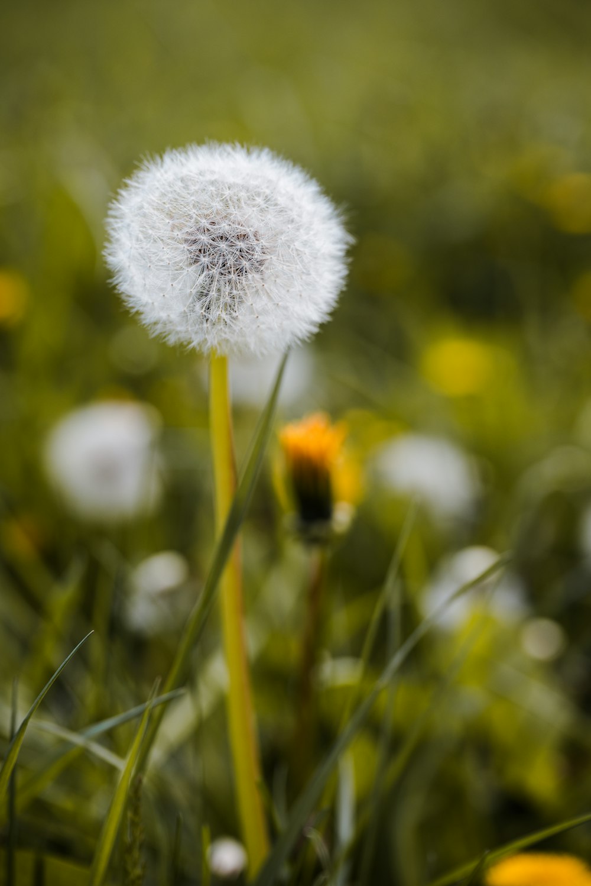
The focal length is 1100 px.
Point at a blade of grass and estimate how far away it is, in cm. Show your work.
Position in the image: (220, 555)
Endpoints: (142, 765), (284, 357)
Size in the image = sqrt((284 - 142)^2 + (765 - 357)^2) = 432 px
True size ≈ 7.4 cm
Depth = focal length * true size / size in the image = 1100 * 7.4 / 432 = 18.8 cm
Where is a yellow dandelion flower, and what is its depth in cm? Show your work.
Position in the image: (320, 475)
Endpoints: (311, 414), (329, 534)
Size in the image = sqrt((329 - 311)^2 + (534 - 414)^2) = 121 px
True size ≈ 2.8 cm
Depth = focal length * true size / size in the image = 1100 * 2.8 / 121 = 25.5 cm
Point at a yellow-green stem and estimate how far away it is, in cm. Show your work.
Position in the image: (234, 628)
Endpoints: (213, 359), (252, 873)
Size in the image = sqrt((252 - 213)^2 + (873 - 359)^2) = 515 px
True size ≈ 9.4 cm
Depth = focal length * true size / size in the image = 1100 * 9.4 / 515 = 20.1 cm
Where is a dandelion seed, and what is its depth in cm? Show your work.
Position in the image: (227, 250)
Endpoints: (109, 216), (343, 282)
Size in the image = sqrt((343 - 109)^2 + (282 - 216)^2) = 243 px
True size ≈ 4.2 cm
Depth = focal length * true size / size in the image = 1100 * 4.2 / 243 = 19.0 cm
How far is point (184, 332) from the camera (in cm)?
18.4
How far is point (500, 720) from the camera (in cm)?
29.0
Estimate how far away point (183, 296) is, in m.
0.188
